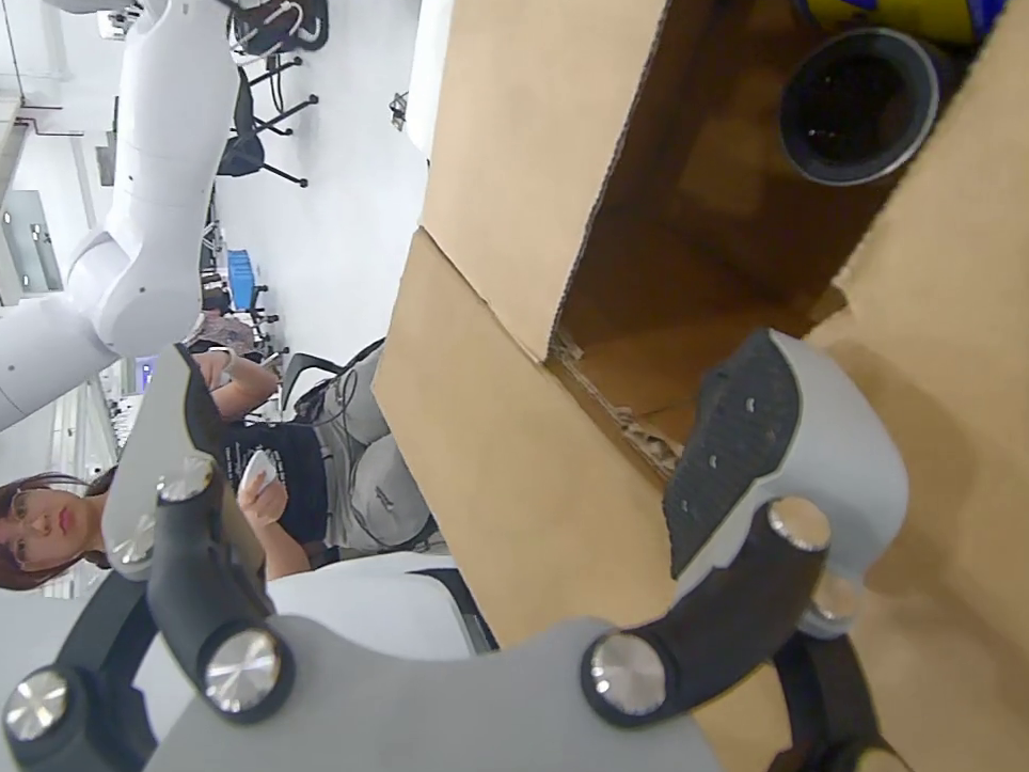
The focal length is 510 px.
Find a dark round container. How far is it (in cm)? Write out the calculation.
Location: (861, 106)
Opposite edges: (819, 184), (897, 31)
Apparent span = sqrt((897 - 819)^2 + (184 - 31)^2) = 172 px
Physical span ≈ 5.1 cm
Distance from the camera = focal length * physical span / apparent span = 510 * 5.1 / 172 = 15.1 cm
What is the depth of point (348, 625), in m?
0.415
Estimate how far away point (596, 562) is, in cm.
16.8
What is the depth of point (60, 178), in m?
4.953
